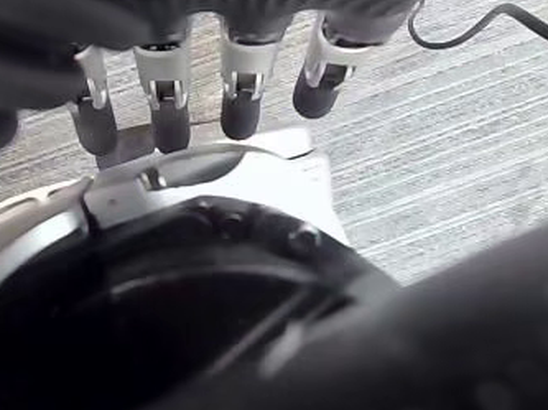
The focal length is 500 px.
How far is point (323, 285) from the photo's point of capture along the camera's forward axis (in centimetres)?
9.9

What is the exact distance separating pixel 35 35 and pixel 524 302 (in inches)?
2.86

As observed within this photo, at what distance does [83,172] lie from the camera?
60.6cm

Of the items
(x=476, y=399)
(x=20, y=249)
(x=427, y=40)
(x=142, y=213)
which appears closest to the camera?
(x=476, y=399)

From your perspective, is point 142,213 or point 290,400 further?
point 142,213

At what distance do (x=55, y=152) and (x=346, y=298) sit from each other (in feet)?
1.919

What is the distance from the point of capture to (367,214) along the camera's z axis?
2.294ft

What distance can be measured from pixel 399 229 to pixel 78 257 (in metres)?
0.627

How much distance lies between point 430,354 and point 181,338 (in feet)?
0.141

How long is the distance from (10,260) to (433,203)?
66.9 cm

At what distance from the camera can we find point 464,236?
28.90 inches

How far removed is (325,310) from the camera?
0.093 meters

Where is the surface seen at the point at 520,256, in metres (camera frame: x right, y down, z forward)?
(0.045, 0.009, 0.104)

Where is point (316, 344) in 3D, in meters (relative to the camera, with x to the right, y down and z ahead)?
(0.005, 0.018, 0.066)

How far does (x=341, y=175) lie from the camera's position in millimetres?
681

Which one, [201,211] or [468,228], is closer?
[201,211]

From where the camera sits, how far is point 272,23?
0.105 m

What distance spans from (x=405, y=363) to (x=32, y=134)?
0.626 metres

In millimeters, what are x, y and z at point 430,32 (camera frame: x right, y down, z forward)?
(193, -220, 671)

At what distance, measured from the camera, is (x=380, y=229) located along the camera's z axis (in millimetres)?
707

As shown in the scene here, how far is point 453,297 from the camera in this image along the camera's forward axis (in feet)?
0.226

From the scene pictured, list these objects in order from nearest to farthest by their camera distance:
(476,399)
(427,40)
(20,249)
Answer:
(476,399) → (20,249) → (427,40)

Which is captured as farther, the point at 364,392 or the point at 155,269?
the point at 155,269
